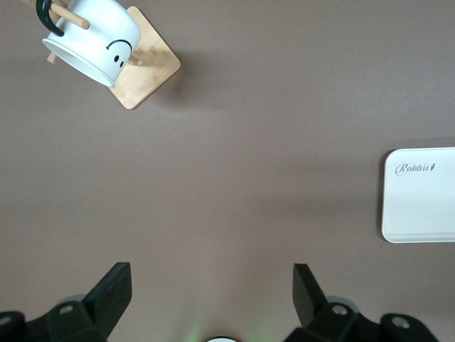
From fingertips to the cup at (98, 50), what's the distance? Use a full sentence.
Measured at the fingertips, my distance to the cup at (98, 50) is 31.3 cm.
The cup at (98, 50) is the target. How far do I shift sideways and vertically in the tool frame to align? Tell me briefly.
Go 15.1 cm to the left and 19.8 cm up.
